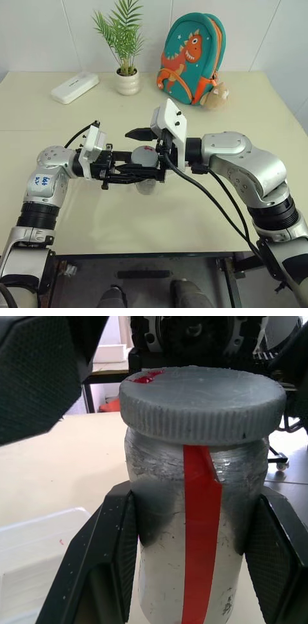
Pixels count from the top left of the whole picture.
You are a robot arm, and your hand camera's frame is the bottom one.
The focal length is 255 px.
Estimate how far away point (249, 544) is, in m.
0.084
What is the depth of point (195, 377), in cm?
7.8
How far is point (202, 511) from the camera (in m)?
0.069
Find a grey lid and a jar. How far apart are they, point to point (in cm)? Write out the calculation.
Grey lid: at (202, 403), depth ≈ 6.0 cm
Jar: at (196, 529), depth ≈ 7.1 cm
Difference across the image ≈ 3.3 cm
Depth difference = 7.1 − 6.0 = 1.1 cm
Distance = √(difference across the image² + depth difference²) = √(3.3² + 1.1²) = 3.5 cm
